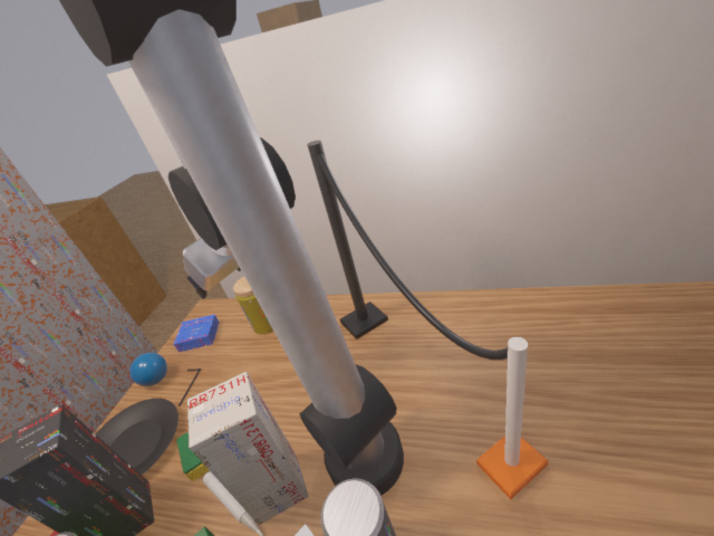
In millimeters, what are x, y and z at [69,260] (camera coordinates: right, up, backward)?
(-739, 19, -943)

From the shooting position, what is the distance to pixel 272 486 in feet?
1.530

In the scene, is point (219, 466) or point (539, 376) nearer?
point (219, 466)

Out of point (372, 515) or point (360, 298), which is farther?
point (360, 298)

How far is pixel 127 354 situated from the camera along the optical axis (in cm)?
108.8

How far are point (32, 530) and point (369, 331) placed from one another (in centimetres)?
61.2

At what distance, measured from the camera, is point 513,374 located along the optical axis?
14.56 inches

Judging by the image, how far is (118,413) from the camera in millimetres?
687

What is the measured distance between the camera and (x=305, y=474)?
0.537m

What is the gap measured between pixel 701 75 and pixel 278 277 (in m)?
0.724

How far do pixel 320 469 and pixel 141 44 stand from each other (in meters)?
0.540

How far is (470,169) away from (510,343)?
1.537 ft

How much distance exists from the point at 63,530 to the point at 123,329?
2.355ft

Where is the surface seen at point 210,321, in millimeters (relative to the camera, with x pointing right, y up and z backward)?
(-336, -122, -841)

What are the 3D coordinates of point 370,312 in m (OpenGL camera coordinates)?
(0.029, -0.092, -0.768)

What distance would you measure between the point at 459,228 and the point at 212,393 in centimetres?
60.0

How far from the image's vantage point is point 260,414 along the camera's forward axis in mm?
418

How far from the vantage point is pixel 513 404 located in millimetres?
398

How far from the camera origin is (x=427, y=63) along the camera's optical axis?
2.084ft

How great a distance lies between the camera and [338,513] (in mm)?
373

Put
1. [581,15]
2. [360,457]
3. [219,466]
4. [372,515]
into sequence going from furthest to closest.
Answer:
[581,15]
[360,457]
[219,466]
[372,515]

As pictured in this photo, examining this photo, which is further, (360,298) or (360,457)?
(360,298)

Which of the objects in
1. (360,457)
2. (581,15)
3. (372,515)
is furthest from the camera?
(581,15)
